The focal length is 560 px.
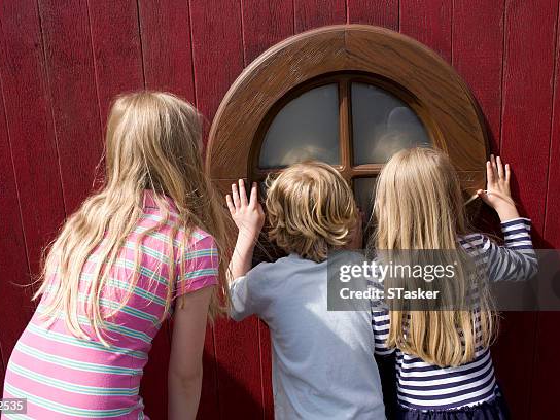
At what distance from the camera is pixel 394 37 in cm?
149

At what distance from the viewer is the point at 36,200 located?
1643 millimetres

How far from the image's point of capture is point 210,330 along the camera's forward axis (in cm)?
173

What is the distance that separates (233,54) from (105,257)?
27.6 inches

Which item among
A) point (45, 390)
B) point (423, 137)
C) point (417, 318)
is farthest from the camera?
point (423, 137)

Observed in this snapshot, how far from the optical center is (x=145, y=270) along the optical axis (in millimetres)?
1139

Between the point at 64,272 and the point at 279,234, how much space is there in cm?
55

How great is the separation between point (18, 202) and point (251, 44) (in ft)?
2.72

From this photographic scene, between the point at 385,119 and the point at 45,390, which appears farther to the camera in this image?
the point at 385,119

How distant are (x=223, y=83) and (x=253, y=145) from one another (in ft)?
0.62

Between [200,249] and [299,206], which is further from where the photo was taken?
[299,206]

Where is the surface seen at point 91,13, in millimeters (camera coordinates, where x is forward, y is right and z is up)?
(1505, -511, 531)

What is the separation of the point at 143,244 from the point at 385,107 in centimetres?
81

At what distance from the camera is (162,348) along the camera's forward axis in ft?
5.77

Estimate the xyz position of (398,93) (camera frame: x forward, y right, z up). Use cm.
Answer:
(156, 33, 32)

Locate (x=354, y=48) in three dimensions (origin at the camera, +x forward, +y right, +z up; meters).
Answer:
(1.49, 0.20, 0.43)

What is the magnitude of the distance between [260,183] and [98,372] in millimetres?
704

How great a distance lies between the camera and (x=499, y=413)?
1436 millimetres

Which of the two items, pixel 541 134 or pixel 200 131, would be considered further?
pixel 541 134

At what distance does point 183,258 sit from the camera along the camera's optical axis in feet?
3.81

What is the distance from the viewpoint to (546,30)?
60.0 inches

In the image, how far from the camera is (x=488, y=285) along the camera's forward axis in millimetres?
1432

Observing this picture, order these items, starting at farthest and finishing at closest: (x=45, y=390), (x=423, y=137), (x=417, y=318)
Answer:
(x=423, y=137) → (x=417, y=318) → (x=45, y=390)
